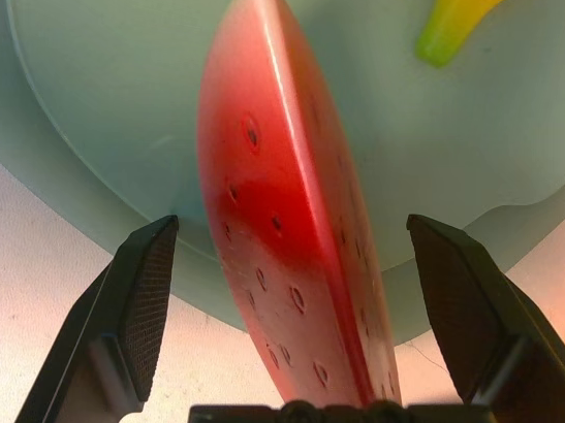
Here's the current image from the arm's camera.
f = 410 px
- What's the z-distance of the spot at [465, 119] from the camera?
- roughly 14 cm
- farther from camera: the spot at [545, 377] or the spot at [528, 102]?
- the spot at [528, 102]
- How far away from the viewer does the spot at [164, 368] sit?
- roughly 15 cm
- Quick one: the spot at [54, 173] or the spot at [115, 376], which is farther out from the camera?
- the spot at [54, 173]
- Is the gap between the camera and the spot at [222, 417] smaller than 10 cm?
- yes
